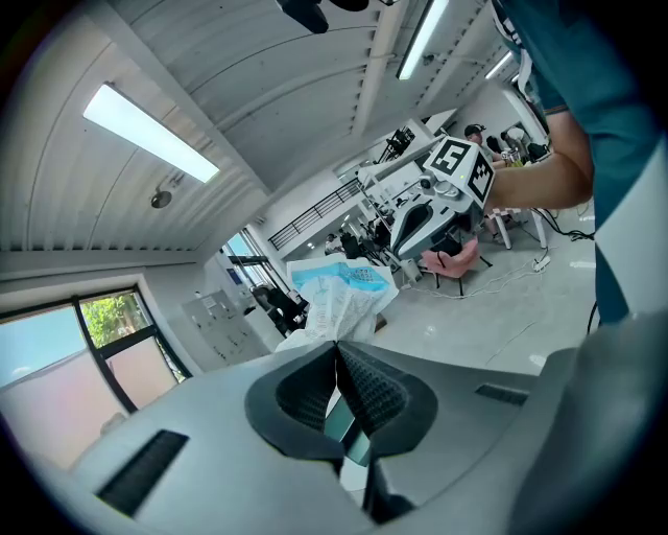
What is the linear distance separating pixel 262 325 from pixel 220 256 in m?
2.610

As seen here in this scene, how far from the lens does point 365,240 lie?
4218mm

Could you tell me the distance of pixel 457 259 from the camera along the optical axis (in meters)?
1.713

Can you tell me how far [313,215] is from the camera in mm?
9139

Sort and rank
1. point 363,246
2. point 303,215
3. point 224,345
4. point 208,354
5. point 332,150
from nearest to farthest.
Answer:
point 208,354 < point 224,345 < point 332,150 < point 363,246 < point 303,215

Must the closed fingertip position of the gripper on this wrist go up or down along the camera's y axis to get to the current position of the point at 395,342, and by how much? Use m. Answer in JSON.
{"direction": "down", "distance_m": 1.020}

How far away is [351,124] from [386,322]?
12.702 feet

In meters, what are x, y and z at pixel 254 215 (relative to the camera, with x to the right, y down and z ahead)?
(-1.644, -0.999, 2.925)

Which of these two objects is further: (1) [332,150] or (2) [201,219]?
(1) [332,150]

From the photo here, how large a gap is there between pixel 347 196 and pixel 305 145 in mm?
7205

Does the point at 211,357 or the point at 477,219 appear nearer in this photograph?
the point at 477,219

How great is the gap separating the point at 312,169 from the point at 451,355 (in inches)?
143.50

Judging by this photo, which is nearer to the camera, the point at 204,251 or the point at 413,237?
the point at 413,237

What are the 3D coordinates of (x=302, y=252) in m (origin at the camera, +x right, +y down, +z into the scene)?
(-2.067, -0.788, 9.757)

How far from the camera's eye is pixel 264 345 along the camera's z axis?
2.594 metres

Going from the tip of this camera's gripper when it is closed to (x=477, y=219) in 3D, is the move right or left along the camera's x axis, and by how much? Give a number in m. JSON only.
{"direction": "right", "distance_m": 0.216}

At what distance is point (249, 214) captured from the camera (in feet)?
9.295

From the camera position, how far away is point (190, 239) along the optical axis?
244.2cm

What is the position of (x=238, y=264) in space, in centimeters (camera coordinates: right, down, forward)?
(-357.7, 0.2, 531.1)

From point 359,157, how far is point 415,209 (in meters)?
11.764

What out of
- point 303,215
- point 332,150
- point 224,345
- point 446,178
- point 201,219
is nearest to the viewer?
point 446,178

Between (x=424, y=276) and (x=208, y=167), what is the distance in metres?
3.769

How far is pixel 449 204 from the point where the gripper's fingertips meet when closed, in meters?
0.233

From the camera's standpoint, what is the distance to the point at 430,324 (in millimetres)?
1809

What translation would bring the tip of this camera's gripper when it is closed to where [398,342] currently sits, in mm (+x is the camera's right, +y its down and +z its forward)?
(853, 1003, 1830)

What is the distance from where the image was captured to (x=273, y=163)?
2386 mm

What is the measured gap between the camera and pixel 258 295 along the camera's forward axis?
450.6 cm
